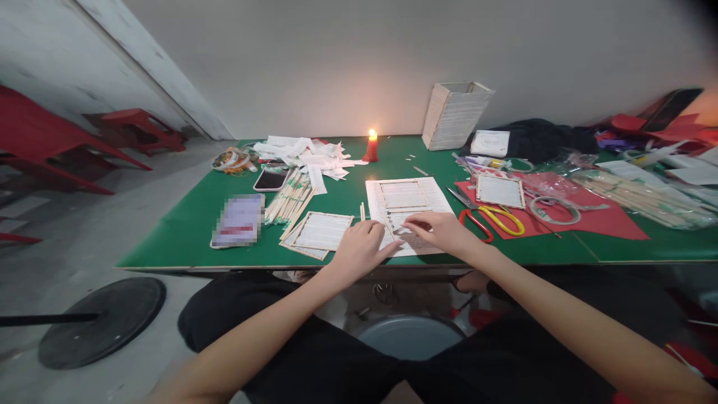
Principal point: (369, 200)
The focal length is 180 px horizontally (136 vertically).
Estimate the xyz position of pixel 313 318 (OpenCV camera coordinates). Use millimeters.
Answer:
(-130, 364, 412)

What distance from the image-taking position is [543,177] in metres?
0.424

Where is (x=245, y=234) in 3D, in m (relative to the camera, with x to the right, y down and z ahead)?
(-0.242, 0.089, 0.348)

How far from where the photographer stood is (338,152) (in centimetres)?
57.1

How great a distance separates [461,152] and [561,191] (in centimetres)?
28.4

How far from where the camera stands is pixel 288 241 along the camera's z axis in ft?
1.156

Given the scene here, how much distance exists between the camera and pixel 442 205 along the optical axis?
0.418 m

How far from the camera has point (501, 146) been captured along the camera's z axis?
20.64 inches

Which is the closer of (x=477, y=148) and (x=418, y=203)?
(x=418, y=203)

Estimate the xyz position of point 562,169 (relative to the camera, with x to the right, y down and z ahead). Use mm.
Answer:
(559, -121, 512)

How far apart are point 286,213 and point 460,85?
26.26 inches

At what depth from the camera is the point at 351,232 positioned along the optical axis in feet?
1.006

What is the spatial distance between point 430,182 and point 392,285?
79.7cm

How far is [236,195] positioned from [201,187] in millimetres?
125

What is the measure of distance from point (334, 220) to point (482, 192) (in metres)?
0.365

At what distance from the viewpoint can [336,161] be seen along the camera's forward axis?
0.541m

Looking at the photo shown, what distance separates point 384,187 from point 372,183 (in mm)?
36

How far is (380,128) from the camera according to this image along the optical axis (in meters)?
0.600

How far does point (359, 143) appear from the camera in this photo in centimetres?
62.3
